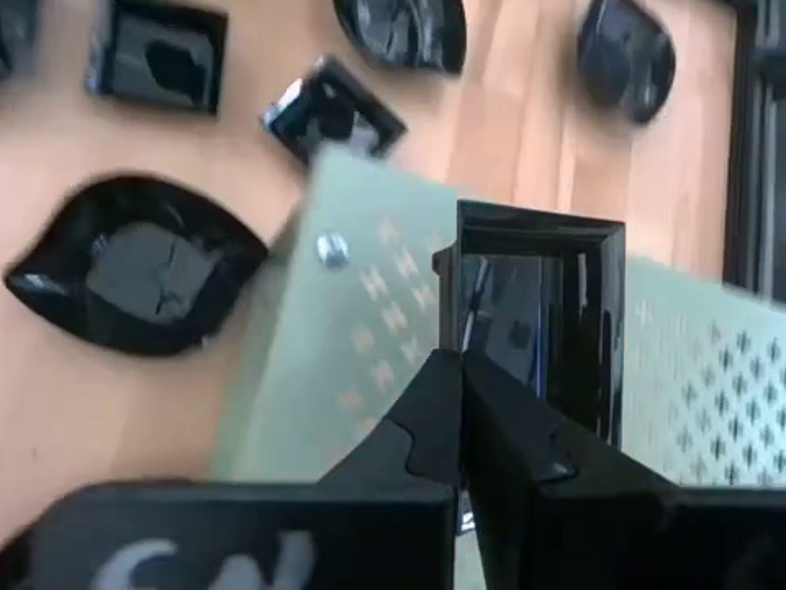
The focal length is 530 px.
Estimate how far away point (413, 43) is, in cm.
31.2
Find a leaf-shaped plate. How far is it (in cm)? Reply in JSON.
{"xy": [135, 287], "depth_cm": 25.0}
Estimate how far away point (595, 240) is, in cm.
12.8
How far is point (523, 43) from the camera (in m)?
0.373
